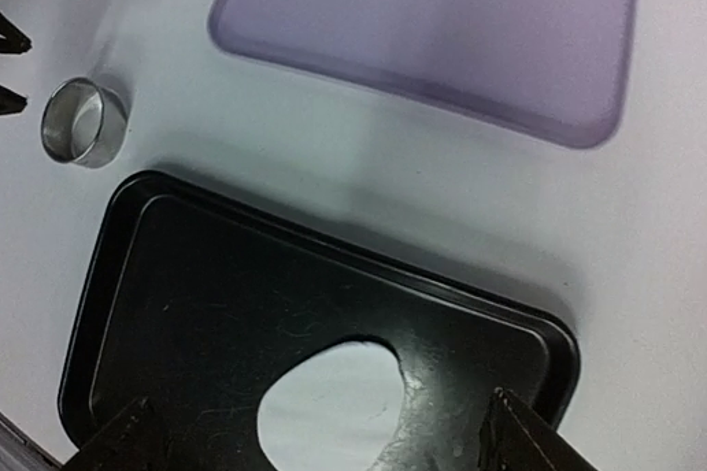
Would a coin placed midway between the cutter and the dough be on the right of the dough in the photo?
Answer: no
From the camera's view, to catch the dough before it topples sideways into the cutter, put the support on its right or left side?
Answer: left
Swinging the camera to the left, is the tray @ (211, 295) lost from view earlier or later than the middle of the current shot?
Answer: later
To keep the part of the tray @ (211, 295) in the shot while discarding one half, right or left, which half goes?
Answer: right
